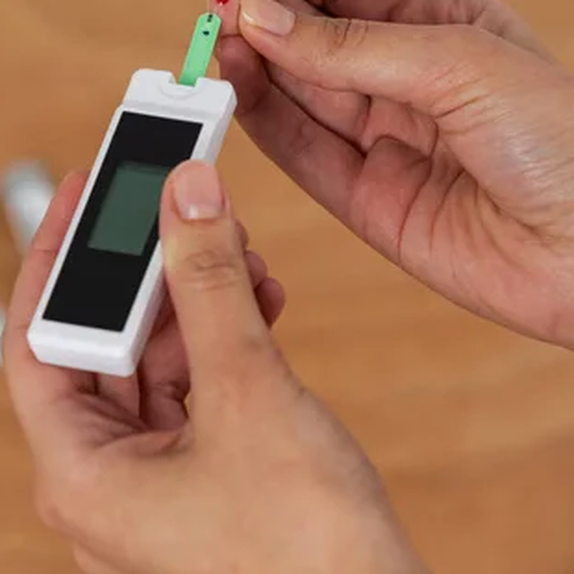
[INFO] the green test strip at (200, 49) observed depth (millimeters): 467
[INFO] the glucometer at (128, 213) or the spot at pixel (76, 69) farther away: spot at pixel (76, 69)
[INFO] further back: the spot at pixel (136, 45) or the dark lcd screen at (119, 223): spot at pixel (136, 45)
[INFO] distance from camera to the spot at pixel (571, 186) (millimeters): 473
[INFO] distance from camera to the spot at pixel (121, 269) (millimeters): 427
